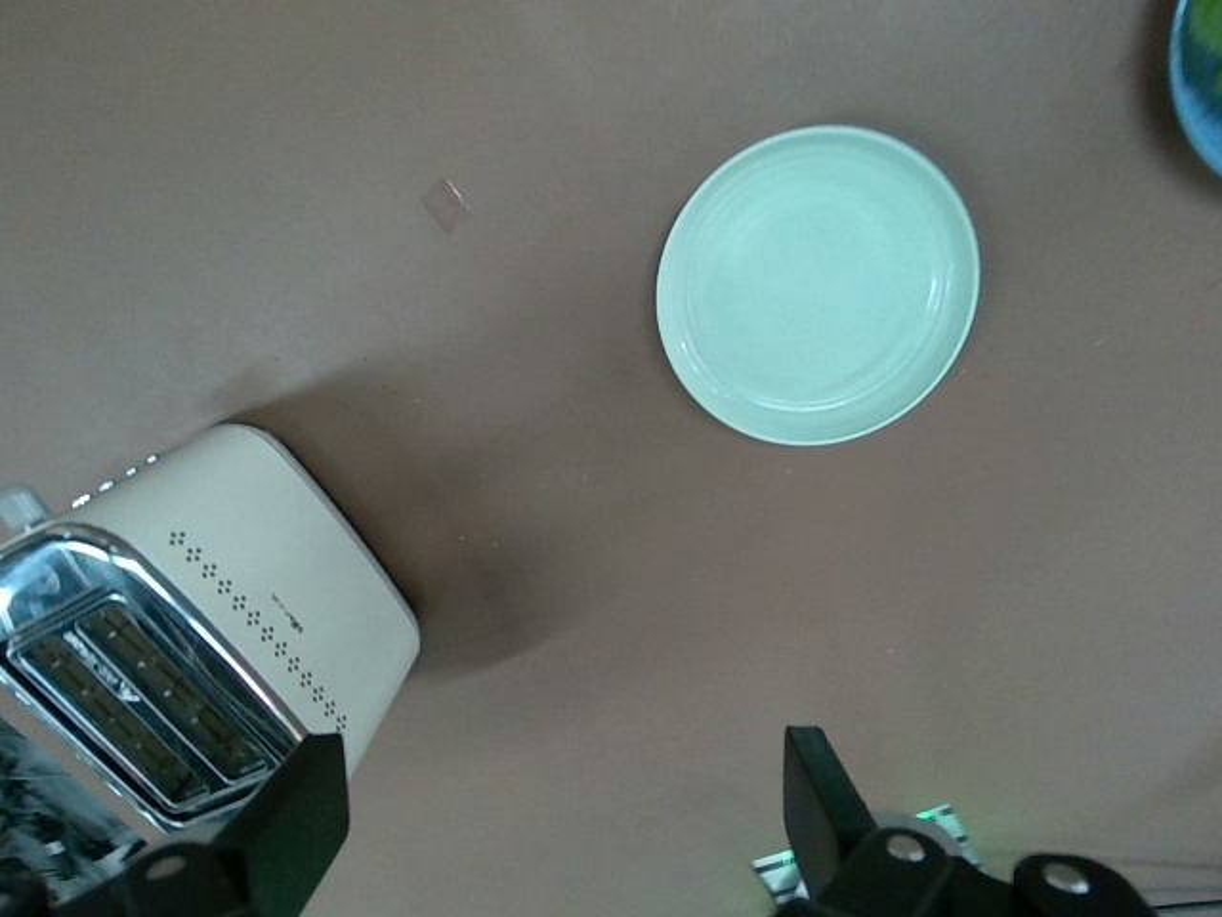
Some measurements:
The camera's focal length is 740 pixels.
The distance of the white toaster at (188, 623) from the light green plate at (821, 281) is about 44 cm.
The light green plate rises 2 cm from the tabletop.
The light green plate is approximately 20 cm in width.
